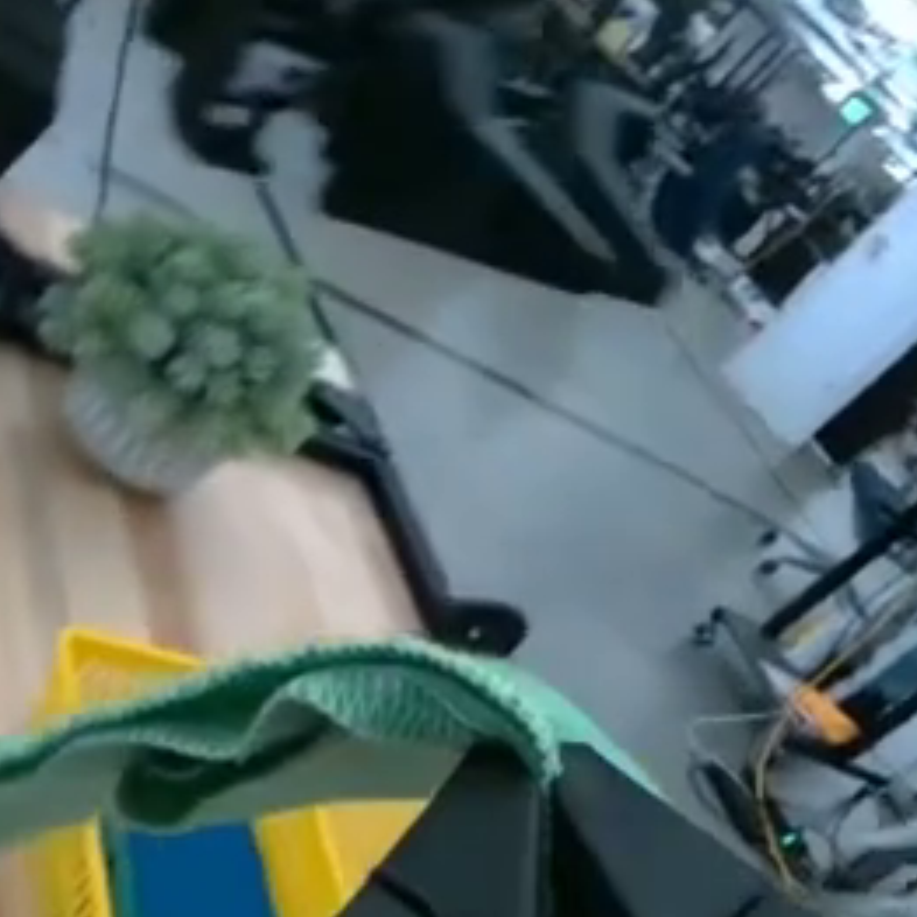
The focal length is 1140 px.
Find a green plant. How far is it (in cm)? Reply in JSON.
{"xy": [187, 320], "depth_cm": 56.0}
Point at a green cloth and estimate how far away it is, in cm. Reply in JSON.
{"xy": [334, 722], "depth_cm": 11.4}
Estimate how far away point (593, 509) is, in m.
3.94
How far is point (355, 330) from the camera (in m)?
3.55
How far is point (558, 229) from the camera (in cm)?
29.4
